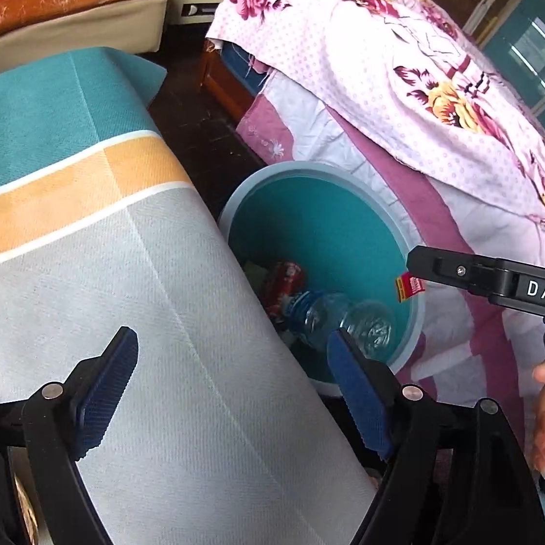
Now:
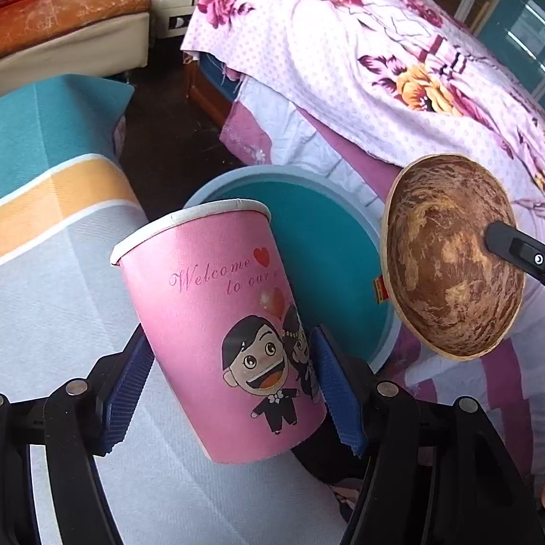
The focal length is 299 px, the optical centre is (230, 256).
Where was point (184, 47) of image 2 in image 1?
[209, 35]
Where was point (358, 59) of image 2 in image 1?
[394, 69]
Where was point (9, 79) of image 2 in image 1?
[19, 52]
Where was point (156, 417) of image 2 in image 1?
[236, 412]
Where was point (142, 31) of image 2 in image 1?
[159, 16]
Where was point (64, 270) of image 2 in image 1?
[128, 254]
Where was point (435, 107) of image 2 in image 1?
[462, 123]
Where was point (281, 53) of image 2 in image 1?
[316, 53]
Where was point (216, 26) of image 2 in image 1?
[245, 17]
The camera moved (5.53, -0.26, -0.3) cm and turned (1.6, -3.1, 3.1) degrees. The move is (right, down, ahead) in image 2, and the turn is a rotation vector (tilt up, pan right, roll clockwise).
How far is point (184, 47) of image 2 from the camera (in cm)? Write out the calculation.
Same point in image 1: (209, 35)
Lens distortion: too large to triangulate
Depth by eye ~ 48.7 cm
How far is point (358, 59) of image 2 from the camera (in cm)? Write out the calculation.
Same point in image 1: (394, 69)
Lens distortion: too large to triangulate
Depth by eye ~ 28.1 cm
